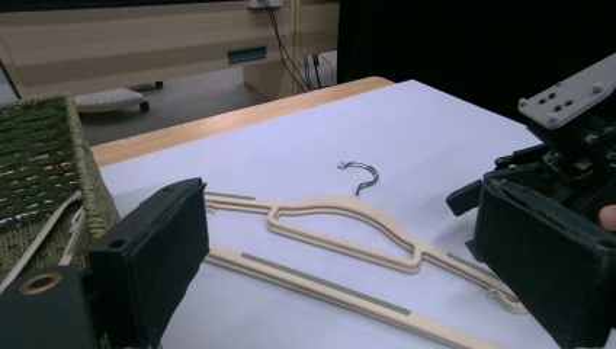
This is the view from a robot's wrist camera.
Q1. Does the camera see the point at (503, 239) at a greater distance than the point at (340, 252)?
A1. no

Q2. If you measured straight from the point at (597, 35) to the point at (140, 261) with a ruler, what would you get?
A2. approx. 1.104m

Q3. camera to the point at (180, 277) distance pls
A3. approx. 0.081m

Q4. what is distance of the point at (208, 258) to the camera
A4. approx. 0.287m

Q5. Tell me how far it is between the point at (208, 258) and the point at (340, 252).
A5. approx. 0.124m

